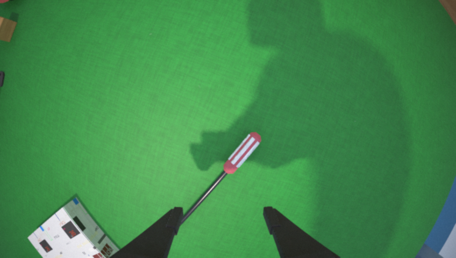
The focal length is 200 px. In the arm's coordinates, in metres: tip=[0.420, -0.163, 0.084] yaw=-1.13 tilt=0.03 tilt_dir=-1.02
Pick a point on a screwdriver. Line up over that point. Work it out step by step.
Screwdriver: pixel (229, 166)
Spot straight below the gripper: (221, 181)
Gap right in the image ≈ 0.007 m
Gap up in the image ≈ 0.018 m
Image right, in the arm's axes = (cos(yaw), sin(yaw)) = (cos(-1.13), sin(-1.13)) = (0.427, -0.904)
Image up, in the arm's axes = (-sin(yaw), cos(yaw)) = (0.904, 0.427)
Move = gap right * image right + gap up * image up = 0.007 * (0.427, -0.904) + 0.018 * (0.904, 0.427) = (0.019, 0.001) m
New position = tip + move = (0.420, -0.163) + (0.019, 0.001) = (0.439, -0.162) m
Length of the move = sqrt(0.019^2 + 0.001^2) = 0.019 m
Already lined up (within 0.02 m)? 0.019 < 0.02, so yes
